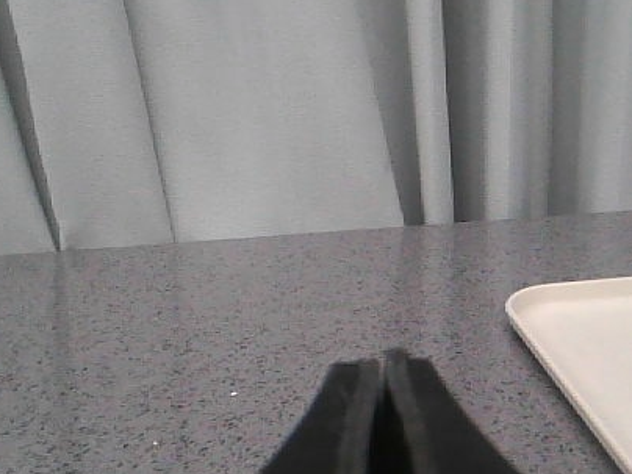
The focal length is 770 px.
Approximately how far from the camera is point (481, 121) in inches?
25.14

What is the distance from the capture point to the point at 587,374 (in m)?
0.35

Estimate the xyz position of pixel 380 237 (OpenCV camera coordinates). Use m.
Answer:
(0.052, 0.000, 0.608)

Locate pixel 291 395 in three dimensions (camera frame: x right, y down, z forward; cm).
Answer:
(-1.1, 7.5, 36.7)

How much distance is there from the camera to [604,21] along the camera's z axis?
61.3 cm

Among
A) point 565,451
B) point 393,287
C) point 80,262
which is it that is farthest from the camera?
point 80,262

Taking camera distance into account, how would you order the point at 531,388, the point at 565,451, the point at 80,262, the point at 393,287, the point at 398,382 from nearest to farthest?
1. the point at 398,382
2. the point at 565,451
3. the point at 531,388
4. the point at 393,287
5. the point at 80,262

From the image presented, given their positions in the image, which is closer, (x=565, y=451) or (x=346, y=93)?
(x=565, y=451)

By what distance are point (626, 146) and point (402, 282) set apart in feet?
0.87

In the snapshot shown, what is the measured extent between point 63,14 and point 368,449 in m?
0.54

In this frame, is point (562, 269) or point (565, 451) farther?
point (562, 269)

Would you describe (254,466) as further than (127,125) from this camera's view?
No

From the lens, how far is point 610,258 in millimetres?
521

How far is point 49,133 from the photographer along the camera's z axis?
1.949 ft

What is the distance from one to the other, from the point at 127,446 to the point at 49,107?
0.33m

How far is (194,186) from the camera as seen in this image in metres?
0.63

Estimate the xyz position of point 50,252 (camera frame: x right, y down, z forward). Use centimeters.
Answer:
(-20.6, 1.2, 62.3)

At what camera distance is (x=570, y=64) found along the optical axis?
2.108 feet

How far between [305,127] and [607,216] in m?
0.26

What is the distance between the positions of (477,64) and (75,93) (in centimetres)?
31.5

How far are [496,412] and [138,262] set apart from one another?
1.092 ft

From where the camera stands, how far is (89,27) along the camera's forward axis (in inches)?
22.53

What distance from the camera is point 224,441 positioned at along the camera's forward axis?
332mm
